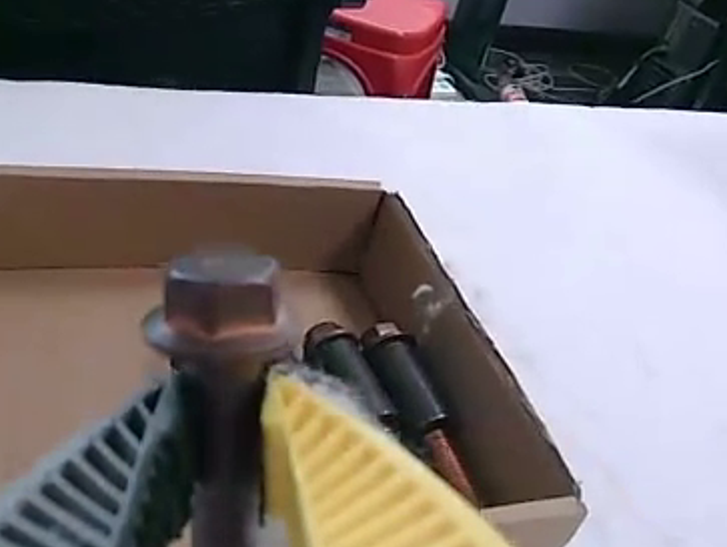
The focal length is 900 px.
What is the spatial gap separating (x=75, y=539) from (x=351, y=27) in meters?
1.277

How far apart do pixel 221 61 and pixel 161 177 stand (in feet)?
1.739

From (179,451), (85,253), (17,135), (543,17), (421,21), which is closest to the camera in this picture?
(179,451)

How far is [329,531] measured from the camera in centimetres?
9.5

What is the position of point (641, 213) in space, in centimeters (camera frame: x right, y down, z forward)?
(14.4, -3.2, 49.3)

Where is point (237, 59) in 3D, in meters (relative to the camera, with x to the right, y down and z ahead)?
(-0.116, -0.199, 0.822)

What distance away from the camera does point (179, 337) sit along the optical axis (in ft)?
0.396

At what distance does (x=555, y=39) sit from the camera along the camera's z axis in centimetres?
204.8

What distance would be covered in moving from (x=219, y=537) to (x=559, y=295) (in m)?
0.304

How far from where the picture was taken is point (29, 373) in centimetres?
28.2

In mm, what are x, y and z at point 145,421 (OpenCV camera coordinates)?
(-27, 19, 113)

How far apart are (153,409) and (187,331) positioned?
0.036 feet

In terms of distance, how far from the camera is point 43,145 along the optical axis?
39.1cm

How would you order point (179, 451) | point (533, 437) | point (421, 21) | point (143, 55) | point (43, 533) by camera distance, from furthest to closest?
point (421, 21) > point (143, 55) > point (533, 437) > point (179, 451) > point (43, 533)

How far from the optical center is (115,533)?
0.306 ft

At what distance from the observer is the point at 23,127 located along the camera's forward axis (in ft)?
1.300

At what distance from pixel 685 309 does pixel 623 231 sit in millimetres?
58

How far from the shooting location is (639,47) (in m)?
2.138

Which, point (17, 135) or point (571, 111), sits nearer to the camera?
point (17, 135)

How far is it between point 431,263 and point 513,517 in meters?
0.108

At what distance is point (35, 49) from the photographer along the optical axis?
0.738m

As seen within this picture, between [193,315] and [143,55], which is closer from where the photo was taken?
[193,315]

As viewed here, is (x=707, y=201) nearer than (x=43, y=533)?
No
